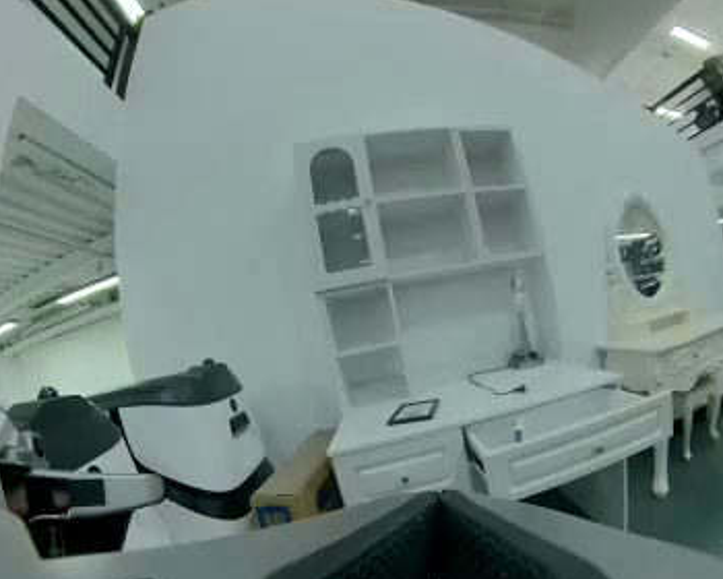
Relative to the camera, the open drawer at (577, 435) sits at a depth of 571 mm.
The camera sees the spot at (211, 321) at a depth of 1474 mm.
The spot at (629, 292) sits 1347 mm from the camera.
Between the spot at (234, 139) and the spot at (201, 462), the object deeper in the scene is the spot at (234, 139).
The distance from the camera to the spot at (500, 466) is 582 mm.
